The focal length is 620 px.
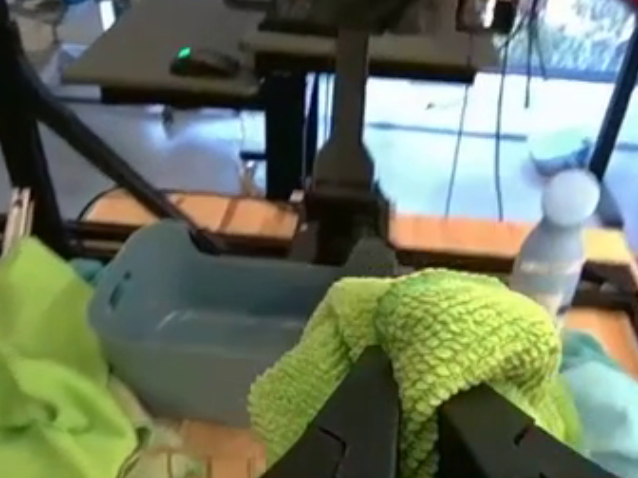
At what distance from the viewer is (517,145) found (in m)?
3.039

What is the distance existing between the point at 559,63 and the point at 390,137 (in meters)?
1.205

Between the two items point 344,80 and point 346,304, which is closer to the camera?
point 346,304

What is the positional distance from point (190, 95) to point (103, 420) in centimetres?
74.7

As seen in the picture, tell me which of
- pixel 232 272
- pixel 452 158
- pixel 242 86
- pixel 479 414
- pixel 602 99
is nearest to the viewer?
pixel 479 414

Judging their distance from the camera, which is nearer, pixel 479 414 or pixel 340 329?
pixel 479 414

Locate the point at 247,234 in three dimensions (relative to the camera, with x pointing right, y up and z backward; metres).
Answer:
(-0.095, 0.006, -0.843)

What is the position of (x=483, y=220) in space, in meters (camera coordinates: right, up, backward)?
(0.243, 0.026, -0.898)

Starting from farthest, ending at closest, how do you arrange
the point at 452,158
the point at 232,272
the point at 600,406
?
the point at 452,158 > the point at 232,272 > the point at 600,406

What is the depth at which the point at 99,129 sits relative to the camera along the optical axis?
3027mm

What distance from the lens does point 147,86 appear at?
113.2 centimetres

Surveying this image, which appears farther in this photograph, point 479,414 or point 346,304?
point 346,304

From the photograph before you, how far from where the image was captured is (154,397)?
0.575 m

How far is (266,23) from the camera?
1115 millimetres

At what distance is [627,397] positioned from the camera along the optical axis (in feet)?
1.729

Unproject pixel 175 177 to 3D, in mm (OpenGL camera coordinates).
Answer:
(-607, 261, -2674)

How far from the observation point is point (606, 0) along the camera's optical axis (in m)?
3.259

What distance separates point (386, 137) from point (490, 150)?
1.697 ft

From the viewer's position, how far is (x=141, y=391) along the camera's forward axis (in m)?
0.575

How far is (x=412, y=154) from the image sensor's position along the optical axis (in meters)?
2.928

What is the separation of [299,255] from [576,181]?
1.125ft

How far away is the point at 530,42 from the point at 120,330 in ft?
10.820

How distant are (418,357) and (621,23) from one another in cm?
380.3
